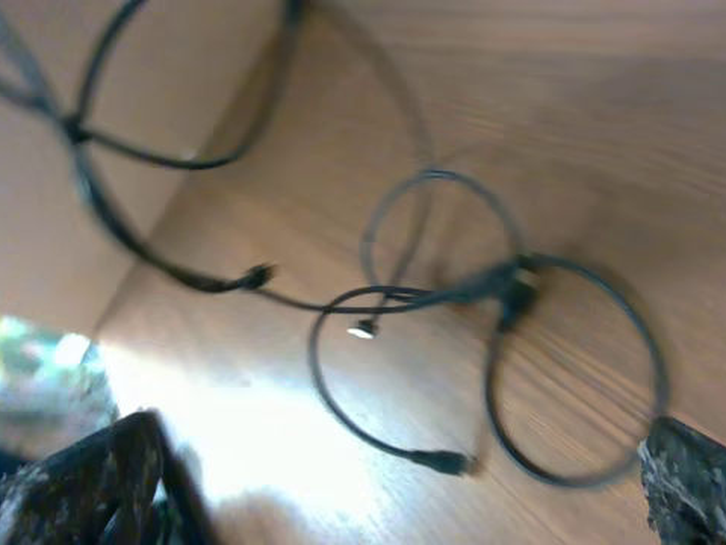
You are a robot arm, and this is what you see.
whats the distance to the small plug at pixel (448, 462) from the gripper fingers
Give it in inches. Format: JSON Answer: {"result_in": 11.6}
